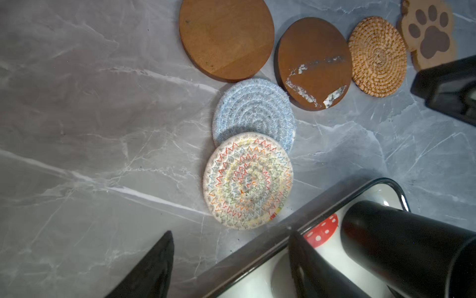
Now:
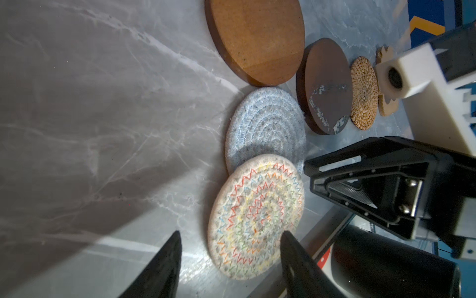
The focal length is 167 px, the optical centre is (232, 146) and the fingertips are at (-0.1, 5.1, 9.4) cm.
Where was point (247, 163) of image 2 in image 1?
[228, 139]
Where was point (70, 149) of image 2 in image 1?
[114, 143]
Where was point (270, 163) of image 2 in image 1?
[250, 139]
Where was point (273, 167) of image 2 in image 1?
[254, 143]
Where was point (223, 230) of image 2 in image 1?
[213, 185]
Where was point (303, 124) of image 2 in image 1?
[288, 102]
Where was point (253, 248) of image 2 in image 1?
[241, 206]
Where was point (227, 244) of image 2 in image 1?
[217, 197]
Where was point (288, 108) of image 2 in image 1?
[267, 92]
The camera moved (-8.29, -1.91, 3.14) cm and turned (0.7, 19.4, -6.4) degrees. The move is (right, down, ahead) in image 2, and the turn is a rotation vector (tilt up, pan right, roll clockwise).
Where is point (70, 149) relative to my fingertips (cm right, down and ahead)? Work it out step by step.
In image 1: (114, 143)
Lens distortion: small
Corrected for the turn = (114, 143) rotated by (-0.7, -19.4, 6.4) degrees = (-1, 122)
Parallax in x = -1 − 70 = -71 px
Pixels from centre = -1 − 232 = -233 px
Depth = (focal length × move right − pixels from centre × move ahead) ÷ parallax = (167 × (-8.29) − (-233) × 3.14) ÷ (-71) = (-1384.43 − (-731.62)) ÷ (-71) = -652.81 ÷ (-71) = 9.2 cm
Right of the camera = (x − centre x) × depth ÷ focal length = (70 − 232) × 9.2 ÷ 167 = -8.9 cm
Down from the camera = (y − centre y) × depth ÷ focal length = (149 − 146) × 9.2 ÷ 167 = 0.2 cm
From the fingertips = (right, down, depth) − fingertips = (-8.9, 0.2, 9.2) − (-0.1, 5.1, 9.4) = (-8.8, -4.9, -0.2) cm
If I closed now, would that point be between the fingertips? no
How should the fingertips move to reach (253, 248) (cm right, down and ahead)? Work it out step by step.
In image 1: (241, 206)
Lens distortion: small
Corrected for the turn = (241, 206) rotated by (-0.7, -19.4, 6.4) degrees = (176, 209)
Parallax in x = 176 − 253 = -77 px
Pixels from centre = 176 − 232 = -56 px
Depth = (focal length × move right − pixels from centre × move ahead) ÷ parallax = (167 × (-8.29) − (-56) × 3.14) ÷ (-77) = (-1384.43 − (-175.84)) ÷ (-77) = -1208.59 ÷ (-77) = 15.7 cm
Right of the camera ≈ 2.0 cm
Down from the camera ≈ 9.1 cm
From the fingertips = (right, down, depth) − fingertips = (2.0, 9.1, 15.7) − (-0.1, 5.1, 9.4) = (2.1, 4.0, 6.3) cm
If I closed now, would that point be between the fingertips? no
